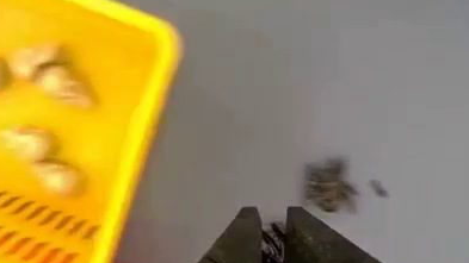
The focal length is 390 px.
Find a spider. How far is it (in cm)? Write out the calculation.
Position in the image: (328, 192)
Edges: (326, 162), (333, 212)
Size in pixels = √((333 - 326)² + (212 - 162)²) = 50 px
True size ≈ 2.6 cm
Depth = focal length × true size / size in pixels = 390 × 2.6 / 50 = 20.3 cm
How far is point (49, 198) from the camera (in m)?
0.20
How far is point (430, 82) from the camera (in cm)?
18.5
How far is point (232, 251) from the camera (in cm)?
7.7
